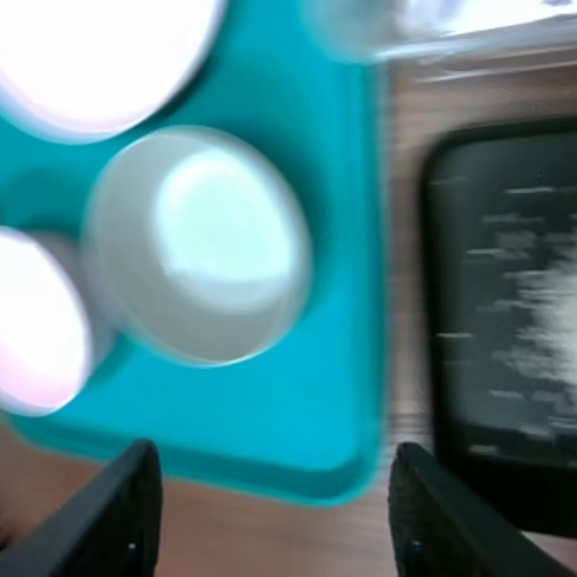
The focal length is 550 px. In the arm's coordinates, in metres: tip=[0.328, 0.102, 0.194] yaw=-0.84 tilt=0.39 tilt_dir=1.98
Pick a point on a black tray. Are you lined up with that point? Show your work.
Black tray: at (511, 447)
Going straight down, the gripper lands at: (421, 227)
Gap right in the picture ~ 0.056 m
Gap up in the picture ~ -0.113 m
Picture right, in the arm's axes = (cos(yaw), sin(yaw)) = (cos(-0.84), sin(-0.84)) = (0.667, -0.745)
Picture up, in the arm's axes = (-sin(yaw), cos(yaw)) = (0.745, 0.667)
Move = gap right * picture right + gap up * picture up = 0.056 * (0.667, -0.745) + (-0.113) * (0.745, 0.667) = (-0.047, -0.117) m
Target = tip + move = (0.328, 0.102) + (-0.047, -0.117) = (0.281, -0.015) m
Length of the move = sqrt((-0.047)**2 + (-0.117)**2) = 0.126 m
Lined up (within 0.02 m)? 0.126 >= 0.02, so no
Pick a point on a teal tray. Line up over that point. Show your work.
Teal tray: at (264, 425)
Going straight down, the gripper lands at: (421, 227)
Gap right in the picture ~ -0.085 m
Gap up in the picture ~ -0.136 m
Picture right, in the arm's axes = (cos(yaw), sin(yaw)) = (cos(-0.84), sin(-0.84)) = (0.667, -0.745)
Picture up, in the arm's axes = (-sin(yaw), cos(yaw)) = (0.745, 0.667)
Move = gap right * picture right + gap up * picture up = -0.085 * (0.667, -0.745) + (-0.136) * (0.745, 0.667) = (-0.158, -0.027) m
Target = tip + move = (0.328, 0.102) + (-0.158, -0.027) = (0.170, 0.075) m
Length of the move = sqrt((-0.158)**2 + (-0.027)**2) = 0.160 m
Lined up before the move (within 0.02 m)? 0.160 >= 0.02, so no
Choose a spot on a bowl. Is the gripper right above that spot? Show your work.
Bowl: at (197, 241)
Going straight down, the gripper lands at: (421, 227)
Gap right in the picture ~ -0.125 m
Gap up in the picture ~ -0.018 m
Picture right, in the arm's axes = (cos(yaw), sin(yaw)) = (cos(-0.84), sin(-0.84)) = (0.667, -0.745)
Picture up, in the arm's axes = (-sin(yaw), cos(yaw)) = (0.745, 0.667)
Move = gap right * picture right + gap up * picture up = -0.125 * (0.667, -0.745) + (-0.018) * (0.745, 0.667) = (-0.097, 0.081) m
Target = tip + move = (0.328, 0.102) + (-0.097, 0.081) = (0.231, 0.183) m
Length of the move = sqrt((-0.097)**2 + 0.081**2) = 0.126 m
Lined up (within 0.02 m)? 0.126 >= 0.02, so no
